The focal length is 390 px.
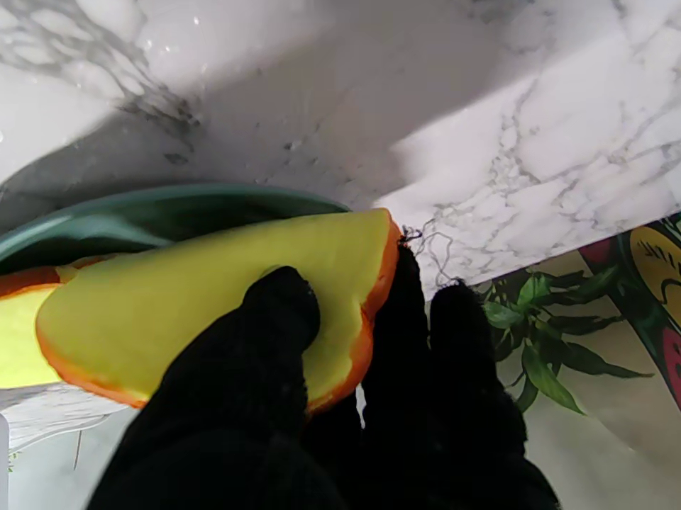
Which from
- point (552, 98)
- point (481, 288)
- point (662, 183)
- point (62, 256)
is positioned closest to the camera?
point (62, 256)

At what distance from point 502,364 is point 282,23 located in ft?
2.345

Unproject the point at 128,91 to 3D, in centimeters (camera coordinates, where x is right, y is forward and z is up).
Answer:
(-5.7, 10.4, 4.4)

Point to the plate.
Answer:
(130,212)

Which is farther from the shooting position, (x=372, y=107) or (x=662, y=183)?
(x=662, y=183)

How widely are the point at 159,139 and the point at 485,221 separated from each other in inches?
9.06

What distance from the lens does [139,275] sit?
112mm

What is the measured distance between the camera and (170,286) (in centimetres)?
10.9

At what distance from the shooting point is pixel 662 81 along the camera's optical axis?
18.3cm

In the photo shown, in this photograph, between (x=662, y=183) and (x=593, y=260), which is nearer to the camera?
(x=662, y=183)

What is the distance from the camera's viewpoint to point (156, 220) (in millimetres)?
132

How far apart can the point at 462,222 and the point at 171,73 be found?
0.216m

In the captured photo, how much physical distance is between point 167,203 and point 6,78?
0.051 metres

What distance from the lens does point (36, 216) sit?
13.6cm

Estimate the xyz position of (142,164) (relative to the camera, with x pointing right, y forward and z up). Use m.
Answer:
(-0.066, 0.129, 0.030)

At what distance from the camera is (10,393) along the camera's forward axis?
32.9cm

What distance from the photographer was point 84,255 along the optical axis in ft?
0.466

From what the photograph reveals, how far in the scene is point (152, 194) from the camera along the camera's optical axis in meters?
0.127
